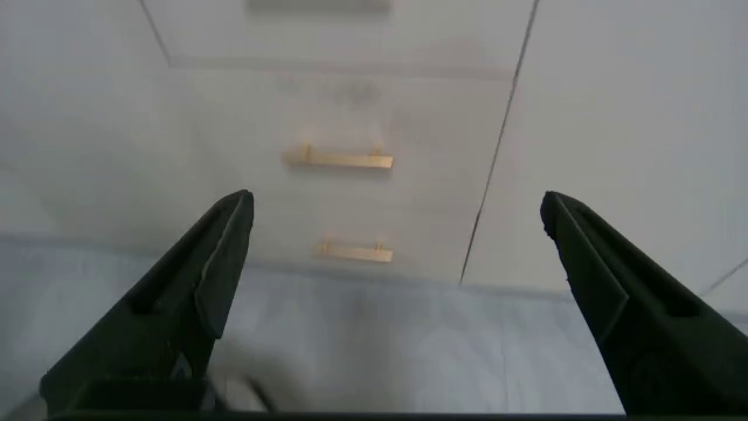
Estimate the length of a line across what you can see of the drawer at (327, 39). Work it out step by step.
True size ≈ 40.8 cm
Edges: (160, 39), (523, 39)
Apparent size = 523 - 160 = 363 px
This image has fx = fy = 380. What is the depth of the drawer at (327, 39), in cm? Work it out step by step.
Distance = focal length · true size / apparent size = 380 · 40.8 / 363 = 42.7 cm
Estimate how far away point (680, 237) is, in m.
0.620
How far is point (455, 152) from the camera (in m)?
0.527
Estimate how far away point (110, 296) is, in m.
0.825
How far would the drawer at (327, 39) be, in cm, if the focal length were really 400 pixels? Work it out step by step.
Distance = focal length · true size / apparent size = 400 · 40.8 / 363 = 45.0 cm
